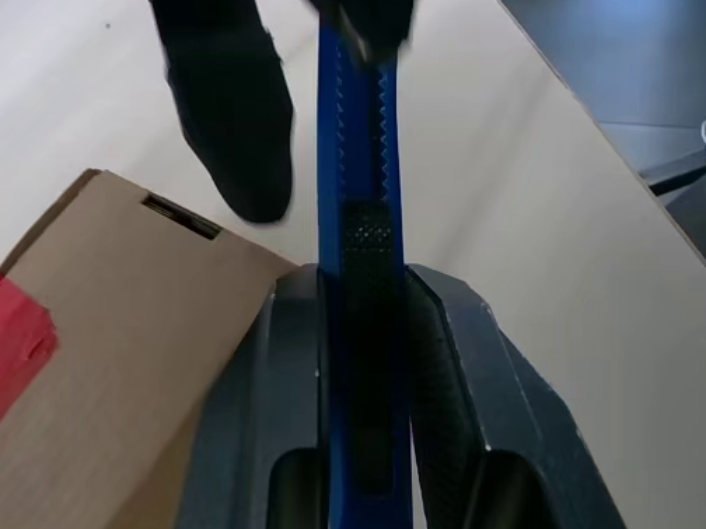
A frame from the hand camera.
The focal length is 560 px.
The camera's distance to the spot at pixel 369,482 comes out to 9 centimetres.
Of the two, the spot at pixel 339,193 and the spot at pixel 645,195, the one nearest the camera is the spot at pixel 339,193.
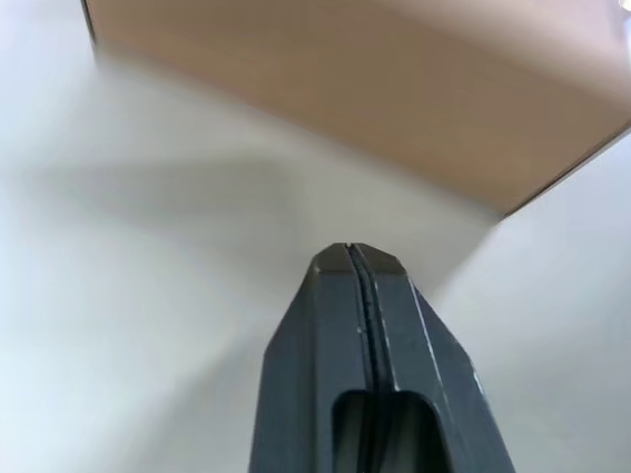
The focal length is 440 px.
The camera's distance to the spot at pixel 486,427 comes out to 6 centimetres.
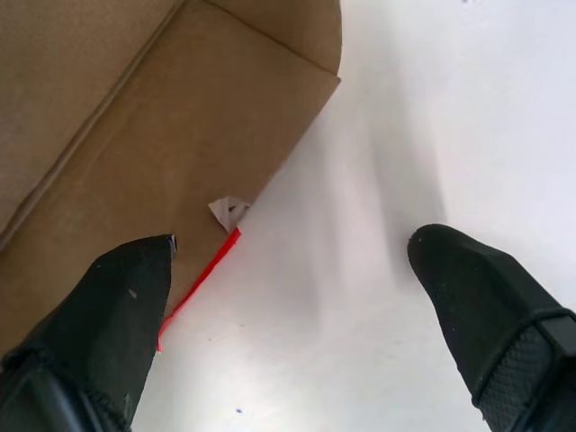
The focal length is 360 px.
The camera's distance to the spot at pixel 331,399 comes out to 11 centimetres.
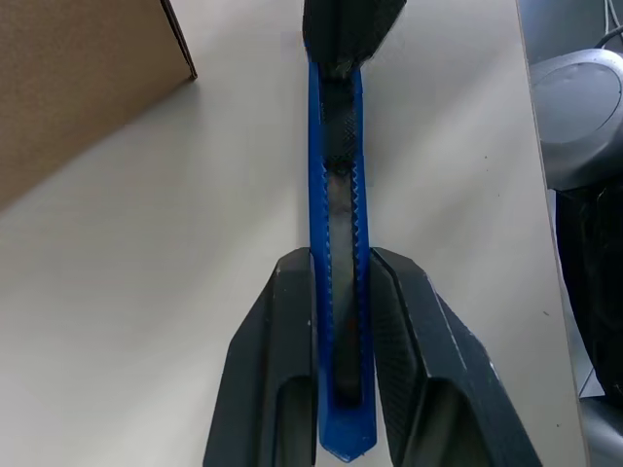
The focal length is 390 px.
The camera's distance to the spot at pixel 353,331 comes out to 9 centimetres.
